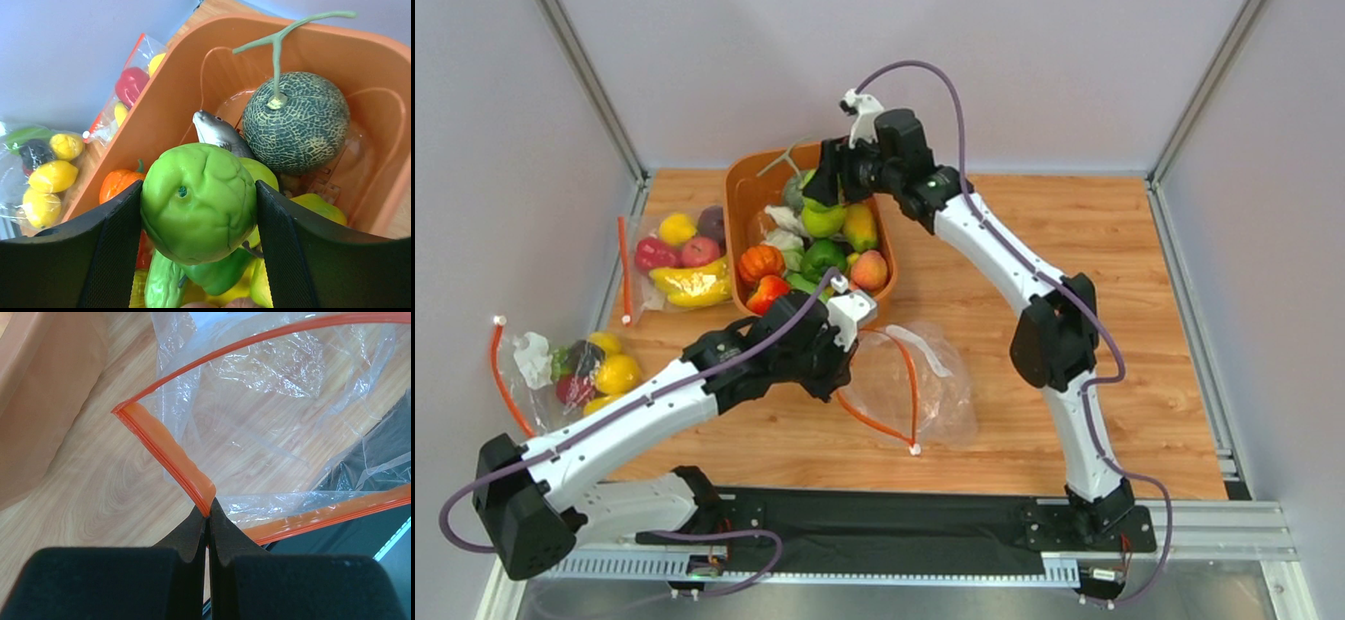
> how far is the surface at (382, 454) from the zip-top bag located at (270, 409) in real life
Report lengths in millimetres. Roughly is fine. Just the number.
162
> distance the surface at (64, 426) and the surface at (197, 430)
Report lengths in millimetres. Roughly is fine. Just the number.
133
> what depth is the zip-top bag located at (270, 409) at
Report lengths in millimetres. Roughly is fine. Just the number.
295
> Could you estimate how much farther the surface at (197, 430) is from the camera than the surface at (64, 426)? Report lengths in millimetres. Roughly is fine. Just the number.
61
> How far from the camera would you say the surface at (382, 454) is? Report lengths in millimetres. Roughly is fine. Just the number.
318
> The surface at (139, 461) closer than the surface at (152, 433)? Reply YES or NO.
NO
